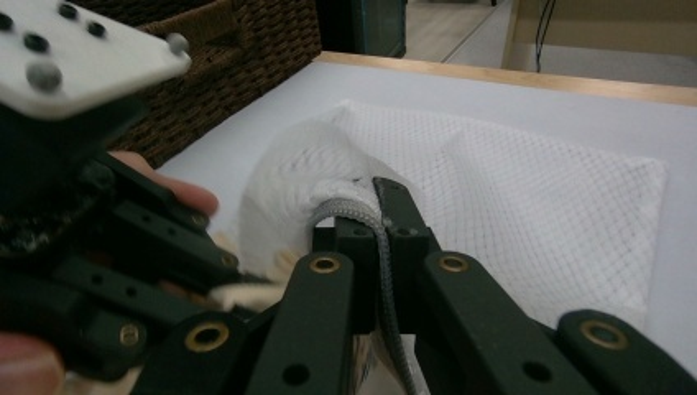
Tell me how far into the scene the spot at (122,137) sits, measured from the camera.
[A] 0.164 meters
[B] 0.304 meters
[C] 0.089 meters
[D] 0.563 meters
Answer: B
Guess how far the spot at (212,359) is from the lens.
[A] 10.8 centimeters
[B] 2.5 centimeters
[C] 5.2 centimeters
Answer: C
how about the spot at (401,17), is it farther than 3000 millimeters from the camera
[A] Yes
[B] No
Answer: B
